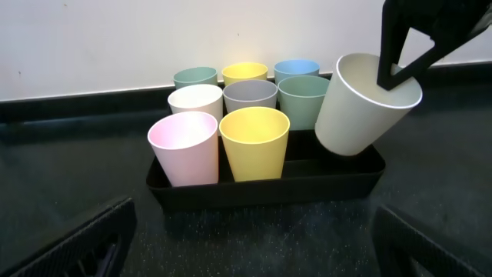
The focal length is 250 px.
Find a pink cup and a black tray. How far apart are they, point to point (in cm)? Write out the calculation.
Pink cup: pixel (181, 137), depth ~ 29.5 cm
Black tray: pixel (324, 176), depth ~ 25.7 cm
Gap in the image plane ~ 16.1 cm
Depth gap = 29.5 - 25.7 = 3.8 cm
Total distance = sqrt(gap in the image plane**2 + depth gap**2) = sqrt(16.1**2 + 3.8**2) = 16.5 cm
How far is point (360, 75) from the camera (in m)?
0.24
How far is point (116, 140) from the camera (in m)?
0.43
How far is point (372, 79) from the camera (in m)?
0.24
